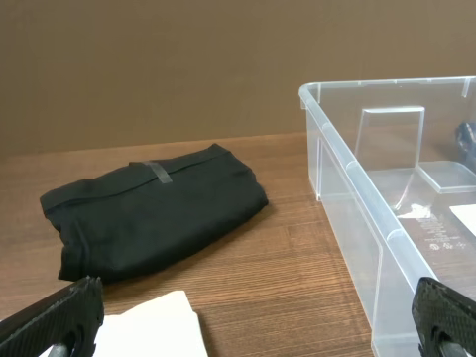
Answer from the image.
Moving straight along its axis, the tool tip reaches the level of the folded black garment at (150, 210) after 24 cm.
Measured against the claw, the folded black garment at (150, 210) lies left.
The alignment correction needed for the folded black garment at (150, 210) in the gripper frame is 12 cm left and 12 cm down.
